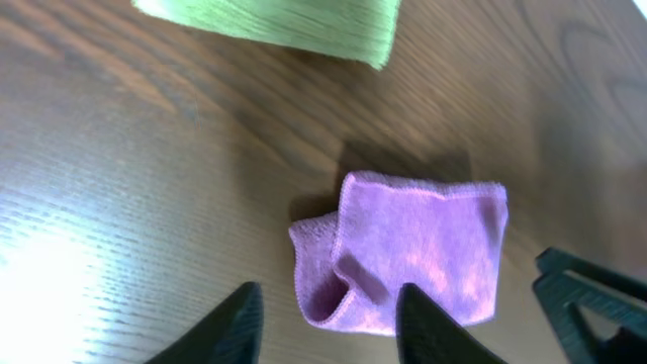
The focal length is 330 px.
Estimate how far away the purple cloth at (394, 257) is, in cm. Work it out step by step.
Physical size: about 10.5 cm
Edge pixels: (388, 334), (402, 178)
Apparent size = sqrt((402 - 388)^2 + (334 - 178)^2) = 157 px
Distance from the camera = focal length * physical size / apparent size = 330 * 10.5 / 157 = 22.1 cm
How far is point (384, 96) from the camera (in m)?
0.255
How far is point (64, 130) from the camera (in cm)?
17.4
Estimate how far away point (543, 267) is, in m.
0.201
